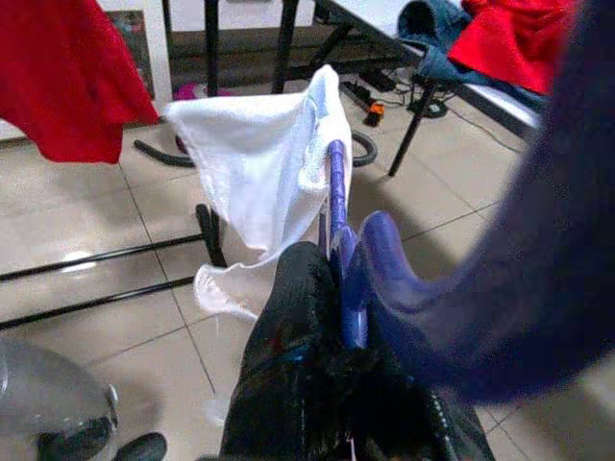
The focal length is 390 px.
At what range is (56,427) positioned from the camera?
1.286 ft

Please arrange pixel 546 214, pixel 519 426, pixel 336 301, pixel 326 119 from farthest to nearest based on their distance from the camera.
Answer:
pixel 519 426 → pixel 326 119 → pixel 336 301 → pixel 546 214

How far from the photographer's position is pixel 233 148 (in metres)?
0.207

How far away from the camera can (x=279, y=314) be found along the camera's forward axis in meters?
0.066

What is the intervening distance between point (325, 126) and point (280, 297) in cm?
9.1

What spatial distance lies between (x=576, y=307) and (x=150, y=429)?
0.902m

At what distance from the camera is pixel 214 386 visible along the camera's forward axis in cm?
84.0

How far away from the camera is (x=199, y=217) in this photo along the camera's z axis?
1153mm

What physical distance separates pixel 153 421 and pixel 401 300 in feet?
2.884

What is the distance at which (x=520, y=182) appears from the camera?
0.159ft

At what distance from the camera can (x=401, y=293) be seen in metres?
0.064

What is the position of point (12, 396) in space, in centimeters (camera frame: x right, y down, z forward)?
(-25.9, 14.9, 33.4)

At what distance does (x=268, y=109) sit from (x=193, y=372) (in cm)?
80.4

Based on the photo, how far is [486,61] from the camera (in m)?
0.453

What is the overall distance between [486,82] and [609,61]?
0.474 meters

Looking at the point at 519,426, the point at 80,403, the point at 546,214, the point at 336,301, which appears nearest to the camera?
the point at 546,214

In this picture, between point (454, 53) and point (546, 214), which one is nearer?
point (546, 214)

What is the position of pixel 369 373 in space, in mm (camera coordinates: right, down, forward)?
(10, 24, 63)

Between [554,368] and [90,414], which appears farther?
[90,414]

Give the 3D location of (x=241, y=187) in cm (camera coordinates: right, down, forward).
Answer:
(-3.8, -2.2, 21.9)

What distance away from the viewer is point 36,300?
2.995 ft

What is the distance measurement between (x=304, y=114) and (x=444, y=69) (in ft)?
1.185

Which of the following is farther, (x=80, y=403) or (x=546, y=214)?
(x=80, y=403)
